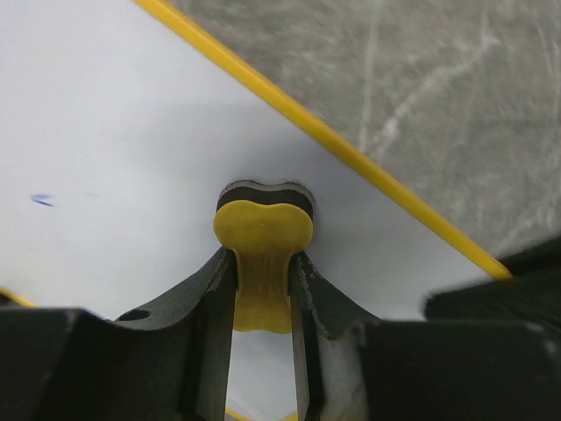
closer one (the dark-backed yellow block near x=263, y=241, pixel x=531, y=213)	dark-backed yellow block near x=263, y=241
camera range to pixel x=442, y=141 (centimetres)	32.4
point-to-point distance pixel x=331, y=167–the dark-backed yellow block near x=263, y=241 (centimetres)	3.8
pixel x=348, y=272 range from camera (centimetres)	15.7
